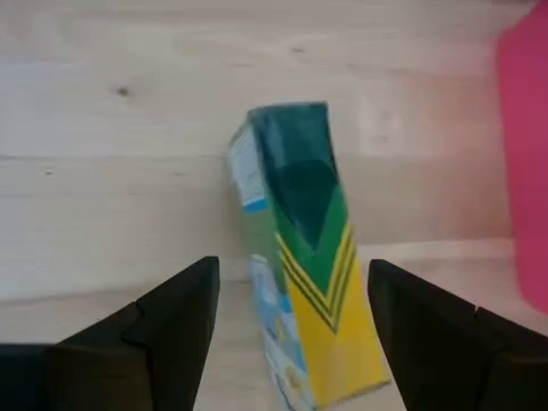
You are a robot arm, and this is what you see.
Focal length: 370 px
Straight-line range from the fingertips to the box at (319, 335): 3.1 cm.
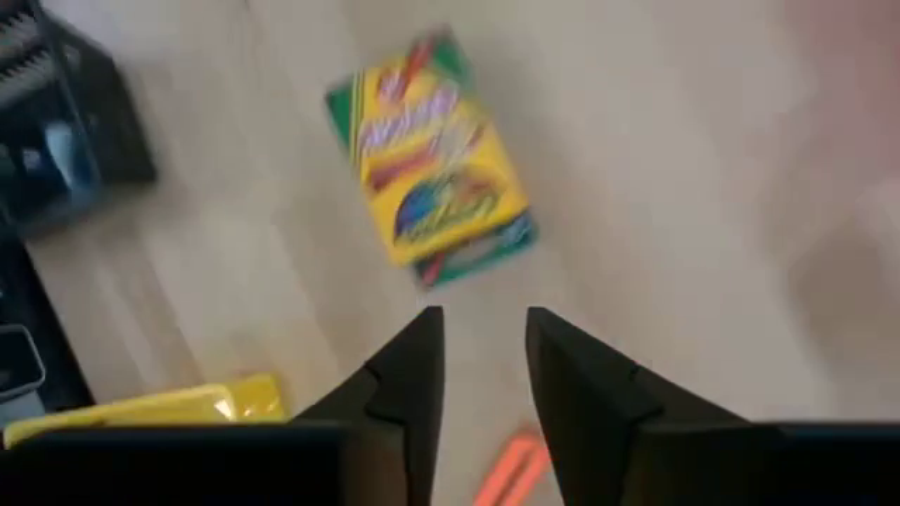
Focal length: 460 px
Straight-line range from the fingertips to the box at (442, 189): 11.9 cm.
